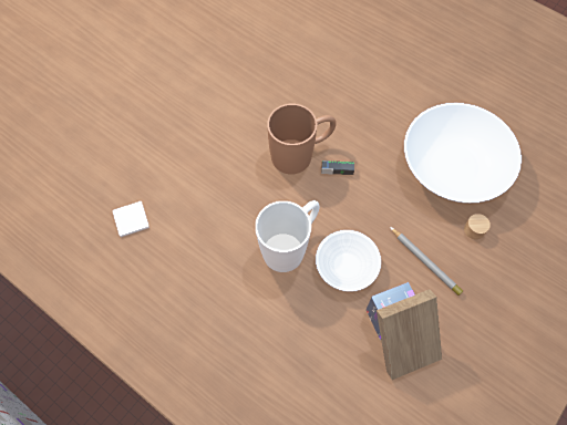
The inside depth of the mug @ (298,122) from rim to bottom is 4in.
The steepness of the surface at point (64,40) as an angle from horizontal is 0°.
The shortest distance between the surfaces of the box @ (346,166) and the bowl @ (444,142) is 3in.
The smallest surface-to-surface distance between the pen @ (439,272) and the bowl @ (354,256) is 2in.
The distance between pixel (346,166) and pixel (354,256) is 6in.
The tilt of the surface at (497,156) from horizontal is 45°.
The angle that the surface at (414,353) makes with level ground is 56°.
